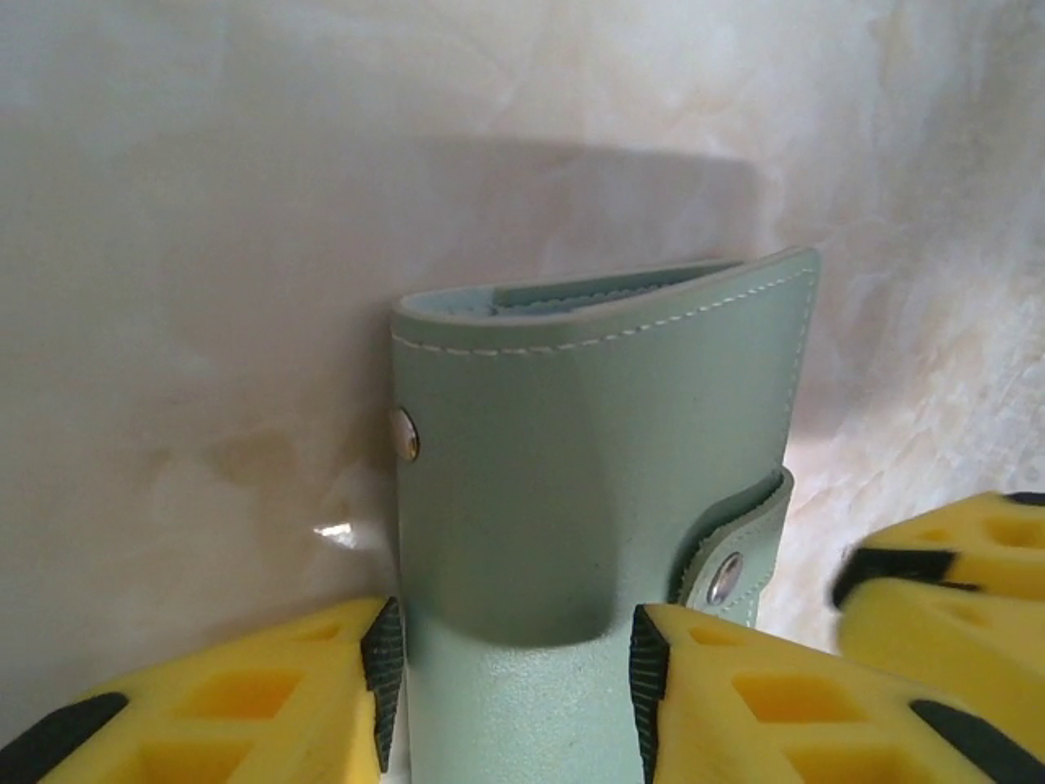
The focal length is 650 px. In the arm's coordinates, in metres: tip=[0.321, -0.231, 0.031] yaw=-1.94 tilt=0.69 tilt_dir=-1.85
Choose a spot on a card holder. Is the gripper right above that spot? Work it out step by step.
Card holder: pixel (596, 472)
Where the gripper would land: (517, 631)
Gap right in the picture ~ 0.007 m
Gap up in the picture ~ 0.027 m
Picture right, in the arm's axes = (cos(yaw), sin(yaw)) = (cos(-1.94), sin(-1.94)) = (-0.361, -0.933)
Picture up, in the arm's axes = (-sin(yaw), cos(yaw)) = (0.933, -0.361)
Move = gap right * picture right + gap up * picture up = 0.007 * (-0.361, -0.933) + 0.027 * (0.933, -0.361) = (0.023, -0.016) m
Goal = tip + move = (0.321, -0.231) + (0.023, -0.016) = (0.344, -0.247) m
Distance to move = sqrt(0.023**2 + (-0.016)**2) = 0.028 m
Lined up (within 0.02 m)? 0.028 >= 0.02, so no
